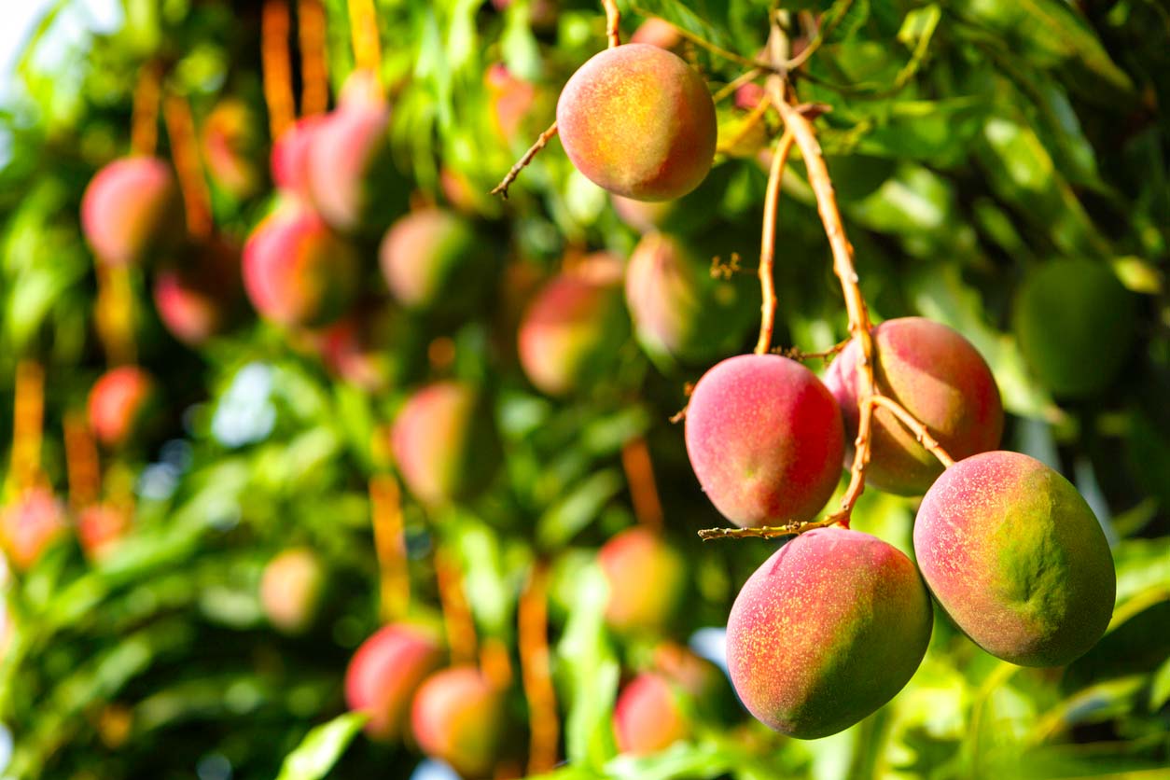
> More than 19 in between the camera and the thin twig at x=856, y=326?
yep
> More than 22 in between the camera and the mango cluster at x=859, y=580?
yep
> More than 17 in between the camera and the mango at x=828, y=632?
yep
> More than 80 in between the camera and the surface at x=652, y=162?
nope
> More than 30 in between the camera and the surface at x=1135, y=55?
yep
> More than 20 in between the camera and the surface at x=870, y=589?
yep
